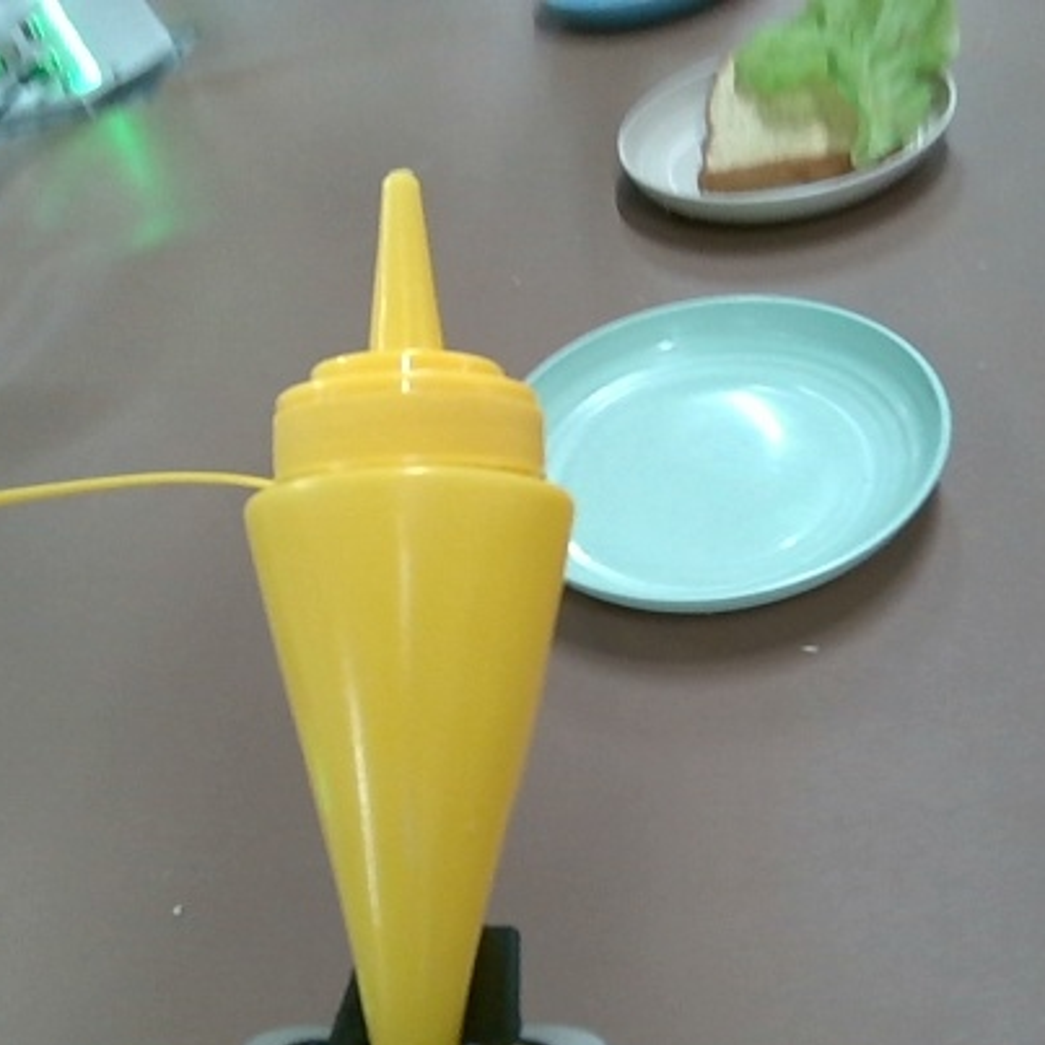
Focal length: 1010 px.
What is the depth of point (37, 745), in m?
0.446
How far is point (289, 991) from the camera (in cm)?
34.1
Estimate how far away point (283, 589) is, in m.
0.129
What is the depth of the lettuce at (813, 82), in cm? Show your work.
True size ~ 11.5 cm
Opposite edges: (737, 82), (932, 82)
Apparent size = 932 - 737 = 195 px
Distance = focal length * true size / apparent size = 1010 * 11.5 / 195 = 59.6 cm
